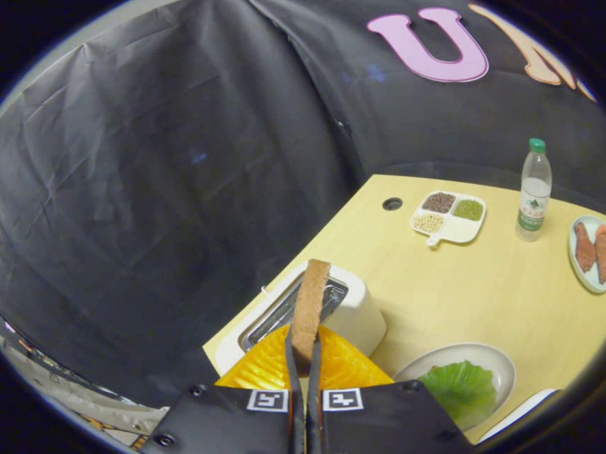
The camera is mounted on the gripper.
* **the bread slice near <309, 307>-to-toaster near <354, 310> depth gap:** 11.0 centimeters
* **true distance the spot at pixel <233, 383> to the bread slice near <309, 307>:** 6.2 centimeters
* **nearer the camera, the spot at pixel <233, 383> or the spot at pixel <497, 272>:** the spot at pixel <233, 383>
